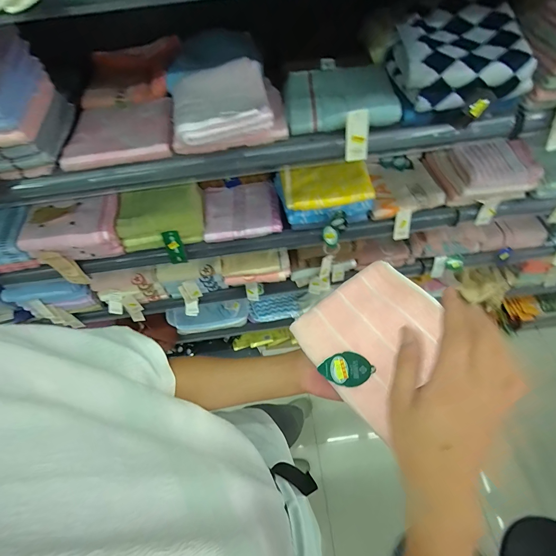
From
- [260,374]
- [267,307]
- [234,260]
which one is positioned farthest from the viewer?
[267,307]

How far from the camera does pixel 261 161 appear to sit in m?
0.536

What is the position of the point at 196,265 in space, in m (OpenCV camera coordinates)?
(-0.227, -0.036, 0.823)

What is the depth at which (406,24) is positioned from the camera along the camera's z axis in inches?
18.26

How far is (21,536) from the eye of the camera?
14.6cm

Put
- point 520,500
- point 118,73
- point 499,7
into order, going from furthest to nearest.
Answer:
point 520,500 > point 118,73 > point 499,7

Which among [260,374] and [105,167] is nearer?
[260,374]

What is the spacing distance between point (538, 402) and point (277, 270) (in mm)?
1680

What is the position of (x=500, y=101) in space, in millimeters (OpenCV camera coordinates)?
(375, -297, 495)

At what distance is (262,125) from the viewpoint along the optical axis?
0.483m

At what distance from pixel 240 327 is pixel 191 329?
0.189m

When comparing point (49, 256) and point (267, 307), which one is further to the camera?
point (267, 307)

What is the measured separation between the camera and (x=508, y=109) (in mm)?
506

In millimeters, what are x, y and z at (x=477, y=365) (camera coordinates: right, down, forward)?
(148, 64, 217)

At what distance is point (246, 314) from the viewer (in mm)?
1160

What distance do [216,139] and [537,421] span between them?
201.4 centimetres

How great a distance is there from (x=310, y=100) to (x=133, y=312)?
30.74 inches

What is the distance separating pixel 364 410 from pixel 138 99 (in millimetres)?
687

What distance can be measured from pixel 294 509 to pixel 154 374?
0.302 meters

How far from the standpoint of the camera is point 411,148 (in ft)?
1.839

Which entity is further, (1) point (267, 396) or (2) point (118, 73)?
(2) point (118, 73)

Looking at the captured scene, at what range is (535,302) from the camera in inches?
54.27

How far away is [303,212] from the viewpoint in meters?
0.651
